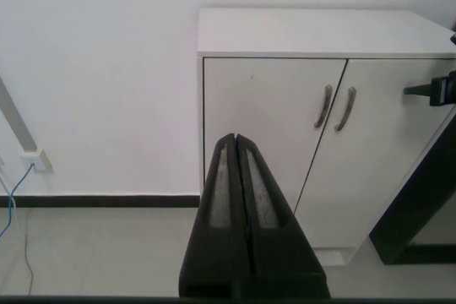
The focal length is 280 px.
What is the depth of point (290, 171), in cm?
70.3
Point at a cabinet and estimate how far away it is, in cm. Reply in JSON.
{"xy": [264, 100], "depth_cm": 55.5}
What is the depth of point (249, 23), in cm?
60.9
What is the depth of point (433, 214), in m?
0.82
